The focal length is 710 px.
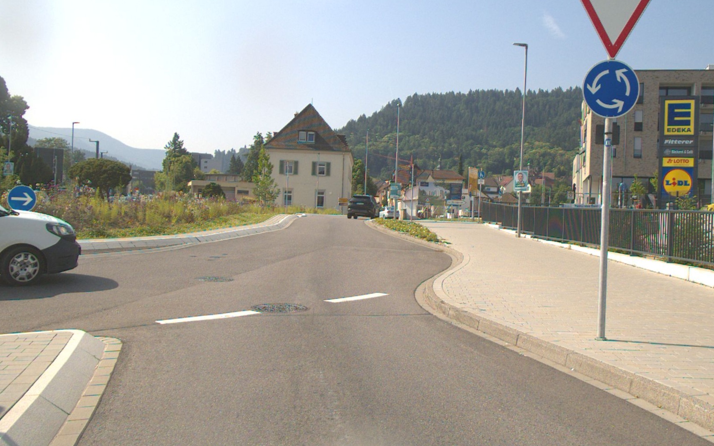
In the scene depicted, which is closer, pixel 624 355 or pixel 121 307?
pixel 624 355

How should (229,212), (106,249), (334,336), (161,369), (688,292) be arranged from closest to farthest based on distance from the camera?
(161,369)
(334,336)
(688,292)
(106,249)
(229,212)

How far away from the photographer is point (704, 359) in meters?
6.40

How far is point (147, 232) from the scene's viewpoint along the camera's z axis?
21.9 m

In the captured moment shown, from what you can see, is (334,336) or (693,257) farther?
(693,257)

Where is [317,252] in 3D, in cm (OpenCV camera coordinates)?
(-101, 71, 1834)

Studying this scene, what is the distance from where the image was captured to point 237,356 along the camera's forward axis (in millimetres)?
6811

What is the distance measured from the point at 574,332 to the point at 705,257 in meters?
6.89

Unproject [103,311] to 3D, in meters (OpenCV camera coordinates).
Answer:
(-3.28, 1.09, 9.41)

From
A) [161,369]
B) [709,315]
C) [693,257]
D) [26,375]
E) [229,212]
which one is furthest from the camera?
[229,212]

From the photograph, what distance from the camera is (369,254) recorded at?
1856 centimetres

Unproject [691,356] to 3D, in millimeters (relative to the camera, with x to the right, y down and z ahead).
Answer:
(3093, 1175, 6503)

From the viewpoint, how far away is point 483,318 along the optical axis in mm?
8707

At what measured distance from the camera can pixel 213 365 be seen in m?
6.51

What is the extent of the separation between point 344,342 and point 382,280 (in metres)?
5.87

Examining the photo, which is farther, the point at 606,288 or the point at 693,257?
the point at 693,257

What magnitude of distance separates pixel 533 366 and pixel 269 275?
7.71 meters

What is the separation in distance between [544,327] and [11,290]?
757 centimetres

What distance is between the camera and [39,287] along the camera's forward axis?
442 inches

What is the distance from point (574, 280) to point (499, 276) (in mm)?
1407

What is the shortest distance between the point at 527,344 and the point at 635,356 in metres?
1.28

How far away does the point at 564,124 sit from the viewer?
24.9 feet

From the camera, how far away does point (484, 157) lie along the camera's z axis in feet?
144
